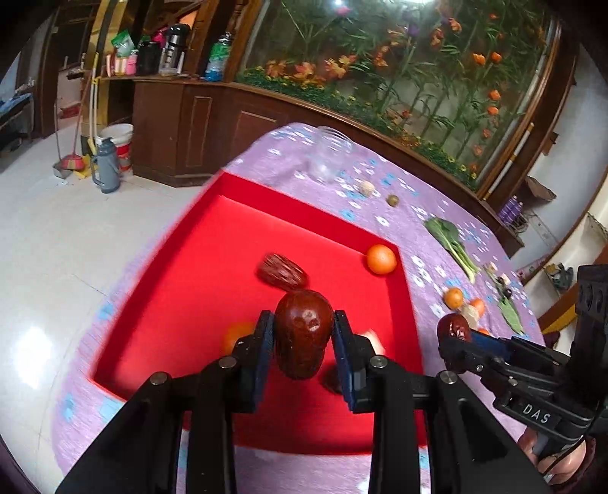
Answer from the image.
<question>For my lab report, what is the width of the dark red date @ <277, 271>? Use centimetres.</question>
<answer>2.5 centimetres.</answer>
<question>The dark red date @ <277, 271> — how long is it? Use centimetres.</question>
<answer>4.3 centimetres.</answer>
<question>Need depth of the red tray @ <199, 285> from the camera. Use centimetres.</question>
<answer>17.6 centimetres.</answer>
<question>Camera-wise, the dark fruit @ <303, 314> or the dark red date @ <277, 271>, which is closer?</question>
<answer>The dark fruit.</answer>
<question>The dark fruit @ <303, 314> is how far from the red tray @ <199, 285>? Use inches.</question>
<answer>4.4 inches.</answer>
